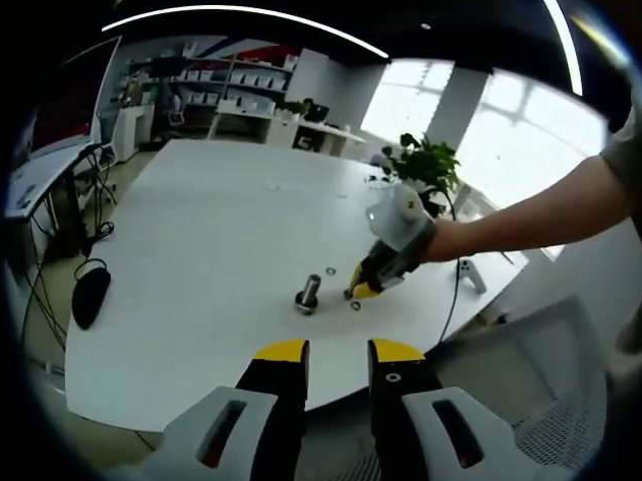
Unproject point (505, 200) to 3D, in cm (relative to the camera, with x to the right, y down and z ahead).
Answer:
(220.4, -50.2, 186.7)

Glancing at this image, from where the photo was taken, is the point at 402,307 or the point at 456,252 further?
the point at 402,307

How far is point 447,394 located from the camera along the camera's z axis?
0.167 ft

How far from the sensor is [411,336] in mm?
335

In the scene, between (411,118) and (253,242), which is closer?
(253,242)

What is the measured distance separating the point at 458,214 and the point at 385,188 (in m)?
0.532

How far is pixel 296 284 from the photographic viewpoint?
1.209 feet

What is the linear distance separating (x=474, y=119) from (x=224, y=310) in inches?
129.68

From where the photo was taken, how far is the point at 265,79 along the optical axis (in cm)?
402.0

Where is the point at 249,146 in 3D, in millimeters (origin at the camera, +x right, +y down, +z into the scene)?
(-375, -484, 1005)

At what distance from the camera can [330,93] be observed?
4.686 m

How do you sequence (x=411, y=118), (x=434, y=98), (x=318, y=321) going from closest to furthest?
(x=318, y=321), (x=434, y=98), (x=411, y=118)

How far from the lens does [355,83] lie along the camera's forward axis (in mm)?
4209

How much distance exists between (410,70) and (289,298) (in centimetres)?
451.5

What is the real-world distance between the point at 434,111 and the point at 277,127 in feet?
7.796

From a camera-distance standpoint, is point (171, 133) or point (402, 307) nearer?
point (402, 307)

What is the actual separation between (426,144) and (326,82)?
5.017 metres

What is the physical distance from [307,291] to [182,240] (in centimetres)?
27.0

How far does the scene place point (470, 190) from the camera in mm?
1032

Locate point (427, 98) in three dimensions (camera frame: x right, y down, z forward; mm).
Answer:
(1731, -2411, 2704)

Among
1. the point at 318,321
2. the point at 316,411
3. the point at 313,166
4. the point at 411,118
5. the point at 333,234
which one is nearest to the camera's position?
the point at 316,411

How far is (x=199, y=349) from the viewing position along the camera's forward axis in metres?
0.220

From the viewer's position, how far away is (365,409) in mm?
214
